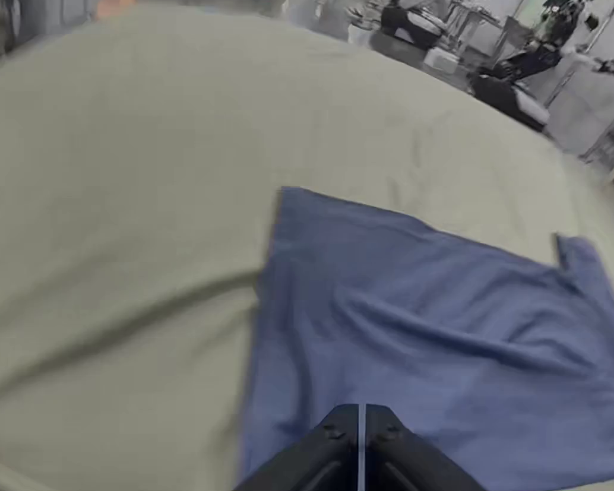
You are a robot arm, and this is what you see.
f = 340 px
### Depth to the spot at (354,143), please. [centimetres] Digits only.
50.7

### Depth to the spot at (563,9), please. [centimetres] Digits only.
159.9

### Depth to the spot at (401,275), please. [centimetres] Digits only.
34.6

### Depth to the spot at (139,140), please. [centimetres] Digits only.
38.2

### Depth to the spot at (594,206), please. [centimetres] Digits only.
75.9

### Depth to the spot at (119,251), please. [centimetres] Digits only.
27.6

